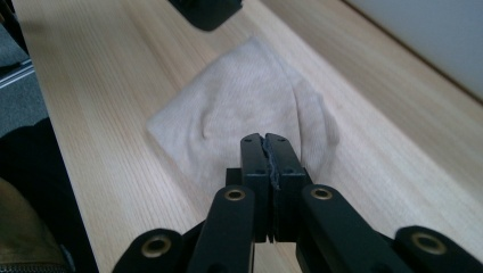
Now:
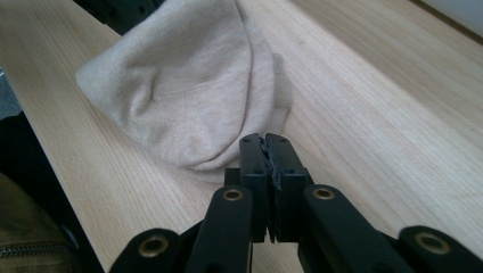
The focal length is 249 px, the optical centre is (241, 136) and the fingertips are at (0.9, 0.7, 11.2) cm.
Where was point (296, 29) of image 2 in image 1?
[335, 92]
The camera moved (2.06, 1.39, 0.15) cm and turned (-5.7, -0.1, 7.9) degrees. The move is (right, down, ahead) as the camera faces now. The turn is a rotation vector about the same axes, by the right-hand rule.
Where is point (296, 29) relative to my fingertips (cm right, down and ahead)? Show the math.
In image 1: (335, 92)
Lens distortion: small
With the camera's turn undone = (335, 92) rotated by (5.7, 0.1, -7.9) degrees = (329, 53)
Disparity in x = 329 - 296 = 33 px
Pixels from centre = 329 - 241 = 88 px
Depth = (focal length * move right - pixels from centre * move ahead) / disparity = (249 * 2.06 - 88 * 0.15) / 33 = (512.94 - 13.2) / 33 = 499.74 / 33 = 15.1 cm
Right of the camera = (x - centre x) * depth / focal length = (296 - 241) * 15.1 / 249 = 3.3 cm
Down from the camera = (y - centre y) * depth / focal length = (29 - 136) * 15.1 / 249 = -6.5 cm
From the fingertips = (right, down, depth) - fingertips = (3.3, -6.5, 15.1) - (0.9, 0.7, 11.2) = (2.4, -7.2, 3.9) cm
Would the fingertips close on that exact spot? no
